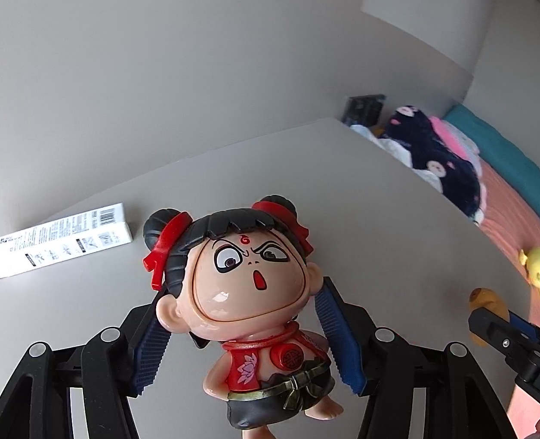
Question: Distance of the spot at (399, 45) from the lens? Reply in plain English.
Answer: It's roughly 47cm from the lens.

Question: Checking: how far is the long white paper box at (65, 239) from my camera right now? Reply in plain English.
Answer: About 17cm.

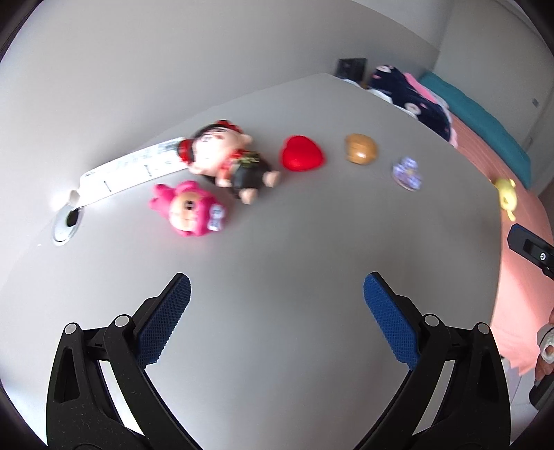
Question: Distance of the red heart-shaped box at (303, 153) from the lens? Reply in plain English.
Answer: It's roughly 21cm from the lens.

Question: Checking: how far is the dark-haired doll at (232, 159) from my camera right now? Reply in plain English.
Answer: About 17cm.

